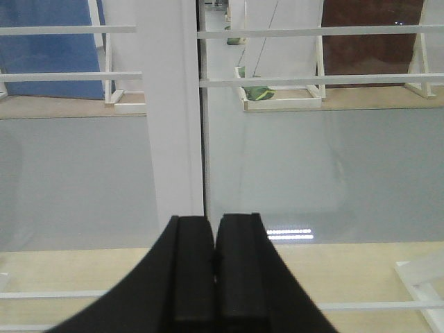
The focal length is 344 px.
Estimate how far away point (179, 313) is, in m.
0.076
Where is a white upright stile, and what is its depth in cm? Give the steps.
Position in the image: (174, 104)
Endpoints: (146, 114), (199, 112)
Size in pixels = √((199 - 146)² + (114 - 112)²) = 53 px
Actual size ≈ 8.0 cm
Depth = focal length × actual size / size in pixels = 344 × 8.0 / 53 = 51.9 cm
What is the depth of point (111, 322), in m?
0.068
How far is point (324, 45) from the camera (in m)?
0.478
